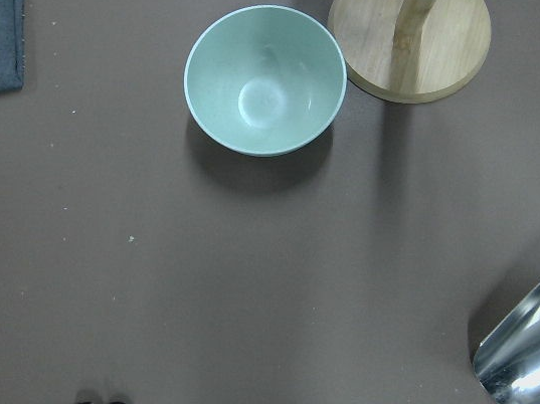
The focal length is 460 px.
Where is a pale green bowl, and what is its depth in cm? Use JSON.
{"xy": [266, 67], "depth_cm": 42.8}
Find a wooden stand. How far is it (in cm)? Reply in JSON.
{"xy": [409, 24], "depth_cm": 41.1}
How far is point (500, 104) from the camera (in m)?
0.420
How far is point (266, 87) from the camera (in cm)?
42.7
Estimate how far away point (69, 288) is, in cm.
40.3
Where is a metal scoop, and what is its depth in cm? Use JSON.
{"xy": [526, 361], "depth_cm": 35.0}
